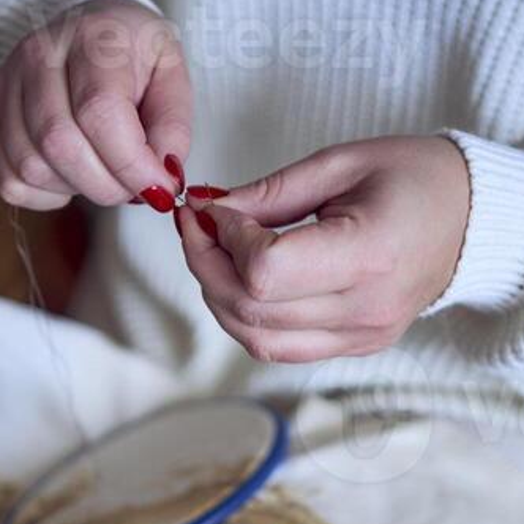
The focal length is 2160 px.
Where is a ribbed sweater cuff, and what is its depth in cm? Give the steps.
Pixel: (497, 223)
Opposite edges: (485, 308), (510, 147)
Span in the image = sqrt((510 - 485)^2 + (308 - 147)^2) = 163 px
Real span: about 7.5 cm
Depth = focal length * real span / span in the image = 2160 * 7.5 / 163 = 99.4 cm
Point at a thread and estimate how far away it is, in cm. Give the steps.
Pixel: (44, 324)
Opposite edges: (10, 207), (82, 447)
Span in the image = sqrt((82 - 10)^2 + (447 - 207)^2) = 251 px
Real span: about 14.2 cm
Depth = focal length * real span / span in the image = 2160 * 14.2 / 251 = 122.2 cm
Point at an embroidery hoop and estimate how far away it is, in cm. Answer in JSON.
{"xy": [136, 458], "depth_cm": 119.3}
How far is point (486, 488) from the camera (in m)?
1.11
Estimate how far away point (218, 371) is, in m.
1.24
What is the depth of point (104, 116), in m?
1.01
